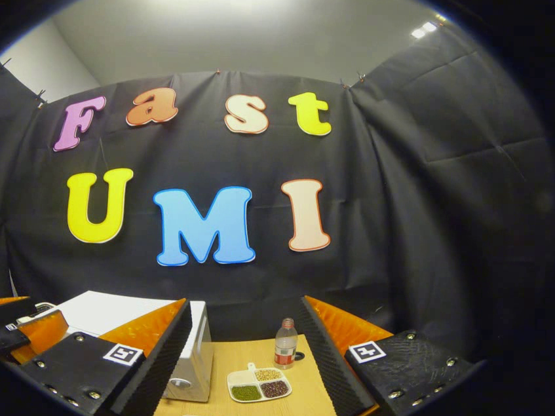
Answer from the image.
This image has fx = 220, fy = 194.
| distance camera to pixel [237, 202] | 74 cm |
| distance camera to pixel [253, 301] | 69 cm |
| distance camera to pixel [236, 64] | 148 cm |
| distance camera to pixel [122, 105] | 65 cm |
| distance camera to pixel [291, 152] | 84 cm |
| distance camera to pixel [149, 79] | 71 cm |
